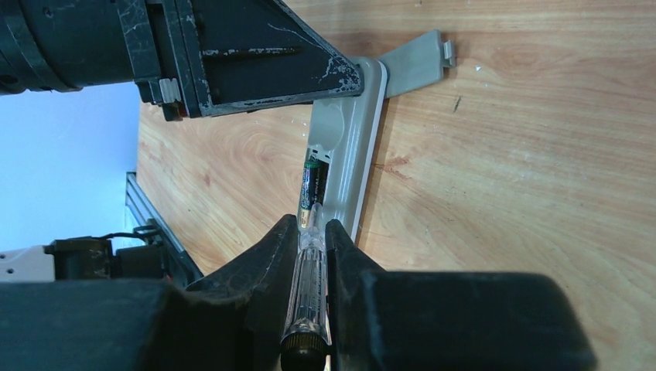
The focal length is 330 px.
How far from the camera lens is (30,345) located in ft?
0.10

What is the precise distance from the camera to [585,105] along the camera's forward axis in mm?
118

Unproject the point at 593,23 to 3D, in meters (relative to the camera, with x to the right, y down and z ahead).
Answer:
(0.095, -0.057, 0.116)

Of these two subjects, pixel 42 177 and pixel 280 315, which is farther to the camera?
pixel 42 177

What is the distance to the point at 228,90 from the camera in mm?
141

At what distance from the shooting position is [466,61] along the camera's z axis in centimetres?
15.1

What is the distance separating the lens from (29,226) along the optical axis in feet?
2.06

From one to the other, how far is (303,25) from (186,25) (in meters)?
0.05

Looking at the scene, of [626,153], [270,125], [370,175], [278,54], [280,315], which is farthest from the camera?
[270,125]

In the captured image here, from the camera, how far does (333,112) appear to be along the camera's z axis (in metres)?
0.19

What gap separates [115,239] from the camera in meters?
0.49

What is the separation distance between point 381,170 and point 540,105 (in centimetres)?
8.3

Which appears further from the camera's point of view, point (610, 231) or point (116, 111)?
point (116, 111)

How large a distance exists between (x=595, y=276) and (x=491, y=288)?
0.389ft

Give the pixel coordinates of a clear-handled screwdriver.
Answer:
(308, 287)

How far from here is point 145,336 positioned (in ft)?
0.10

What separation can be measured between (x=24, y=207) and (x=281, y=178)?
2.072 ft

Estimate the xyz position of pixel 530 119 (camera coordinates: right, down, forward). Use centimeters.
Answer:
(8.3, -2.6, 13.2)
